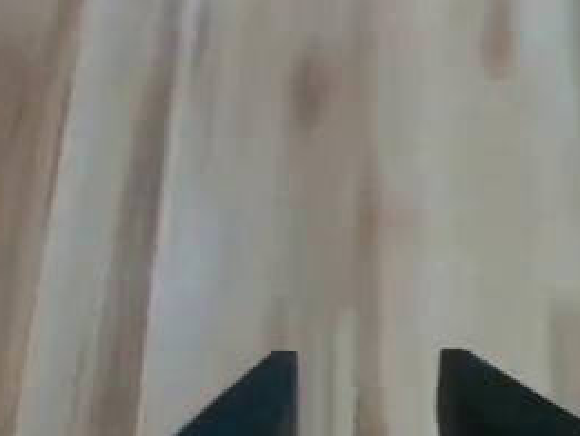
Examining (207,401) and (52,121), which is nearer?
(207,401)

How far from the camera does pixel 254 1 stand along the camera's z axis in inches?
14.73

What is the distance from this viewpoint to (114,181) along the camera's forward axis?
316 mm

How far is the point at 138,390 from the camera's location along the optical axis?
0.927 feet

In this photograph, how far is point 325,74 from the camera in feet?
1.199

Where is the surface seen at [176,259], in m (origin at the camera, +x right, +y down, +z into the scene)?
(-0.048, 0.018, 0.308)

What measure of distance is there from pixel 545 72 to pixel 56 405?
0.305 meters

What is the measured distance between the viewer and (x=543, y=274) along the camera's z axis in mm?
347

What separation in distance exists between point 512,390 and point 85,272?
0.237 meters

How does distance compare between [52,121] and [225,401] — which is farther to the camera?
[52,121]

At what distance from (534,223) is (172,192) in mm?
179

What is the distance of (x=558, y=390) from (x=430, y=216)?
10.0 cm

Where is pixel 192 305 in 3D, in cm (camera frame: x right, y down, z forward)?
(-4.1, 3.7, 30.2)

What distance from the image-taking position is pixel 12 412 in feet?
0.881

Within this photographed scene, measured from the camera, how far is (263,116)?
347 mm

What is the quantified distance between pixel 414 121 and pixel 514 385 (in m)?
0.288

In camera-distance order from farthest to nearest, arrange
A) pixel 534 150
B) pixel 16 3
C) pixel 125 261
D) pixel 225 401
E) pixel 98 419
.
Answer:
pixel 534 150
pixel 16 3
pixel 125 261
pixel 98 419
pixel 225 401

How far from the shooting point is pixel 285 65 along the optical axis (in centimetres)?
36.3

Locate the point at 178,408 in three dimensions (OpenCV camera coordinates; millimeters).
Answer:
(-44, 76, 283)

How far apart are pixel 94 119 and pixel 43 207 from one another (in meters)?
0.048

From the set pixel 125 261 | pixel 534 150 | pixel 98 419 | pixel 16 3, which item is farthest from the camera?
pixel 534 150

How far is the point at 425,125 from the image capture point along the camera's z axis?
367mm
